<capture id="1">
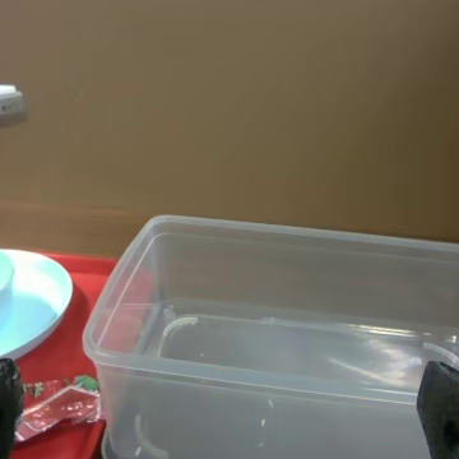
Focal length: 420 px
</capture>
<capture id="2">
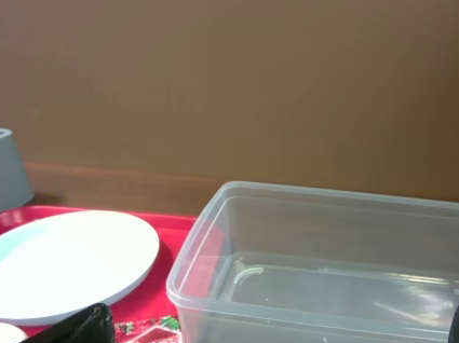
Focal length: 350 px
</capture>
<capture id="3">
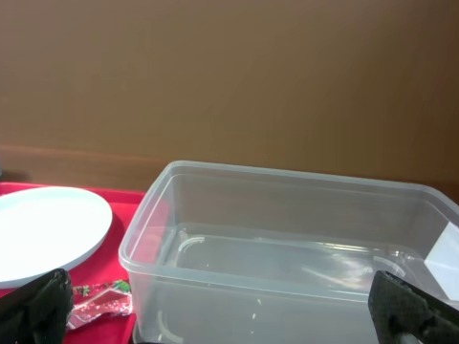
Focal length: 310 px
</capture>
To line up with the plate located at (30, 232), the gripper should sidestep left.
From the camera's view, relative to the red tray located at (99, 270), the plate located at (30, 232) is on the left.
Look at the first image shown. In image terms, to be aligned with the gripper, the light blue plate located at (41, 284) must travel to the right.
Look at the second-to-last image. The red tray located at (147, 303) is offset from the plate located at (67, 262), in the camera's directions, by 104 millimetres right, 32 millimetres down and 40 millimetres back.
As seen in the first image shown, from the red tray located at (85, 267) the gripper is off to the right.
